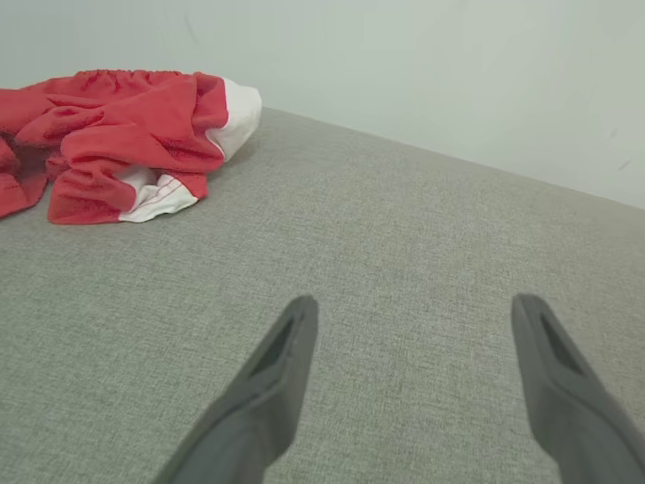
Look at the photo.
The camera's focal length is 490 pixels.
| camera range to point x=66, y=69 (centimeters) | 72.5 |
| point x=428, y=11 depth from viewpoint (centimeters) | 57.8 |
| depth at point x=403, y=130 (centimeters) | 64.7 |
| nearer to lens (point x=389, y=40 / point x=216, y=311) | point x=216, y=311 |
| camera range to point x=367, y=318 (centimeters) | 24.5 |
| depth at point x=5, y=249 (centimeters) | 26.9 |
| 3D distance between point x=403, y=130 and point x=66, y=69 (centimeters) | 45.5 |
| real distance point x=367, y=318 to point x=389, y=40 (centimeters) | 45.8 |
